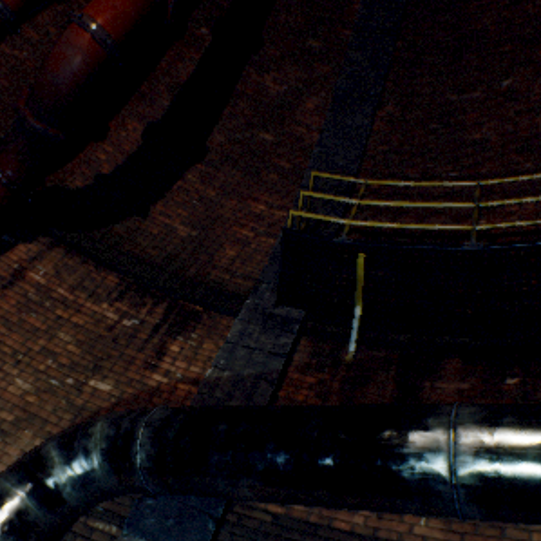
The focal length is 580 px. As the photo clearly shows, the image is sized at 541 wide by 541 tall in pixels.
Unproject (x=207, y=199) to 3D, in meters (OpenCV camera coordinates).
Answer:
(-0.91, -0.92, 8.09)

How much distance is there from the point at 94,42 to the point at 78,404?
10.7ft

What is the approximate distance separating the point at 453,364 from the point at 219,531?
287 cm

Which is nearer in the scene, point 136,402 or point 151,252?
point 136,402

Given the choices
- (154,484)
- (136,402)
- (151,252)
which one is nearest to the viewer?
(154,484)

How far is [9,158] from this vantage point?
226 inches

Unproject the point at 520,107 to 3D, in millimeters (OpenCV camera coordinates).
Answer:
(3305, -2117, 8547)

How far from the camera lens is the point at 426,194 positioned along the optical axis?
8163 mm

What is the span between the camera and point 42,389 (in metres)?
5.19

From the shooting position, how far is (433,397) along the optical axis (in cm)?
552

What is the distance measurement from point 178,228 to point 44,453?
413 centimetres

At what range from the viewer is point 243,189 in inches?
328

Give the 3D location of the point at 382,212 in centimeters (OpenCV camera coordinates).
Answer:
(144, -71, 806)

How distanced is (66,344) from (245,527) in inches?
103

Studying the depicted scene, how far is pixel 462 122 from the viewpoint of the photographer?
8.74 metres

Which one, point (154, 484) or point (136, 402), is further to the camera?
point (136, 402)

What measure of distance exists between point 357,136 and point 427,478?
254 inches

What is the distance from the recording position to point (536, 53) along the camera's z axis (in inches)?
348

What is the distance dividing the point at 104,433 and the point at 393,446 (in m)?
2.04

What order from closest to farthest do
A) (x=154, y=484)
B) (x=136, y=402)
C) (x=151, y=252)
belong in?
(x=154, y=484) < (x=136, y=402) < (x=151, y=252)

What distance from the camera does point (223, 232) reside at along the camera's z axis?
25.5ft

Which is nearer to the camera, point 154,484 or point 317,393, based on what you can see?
point 154,484

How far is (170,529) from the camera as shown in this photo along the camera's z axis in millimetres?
4158
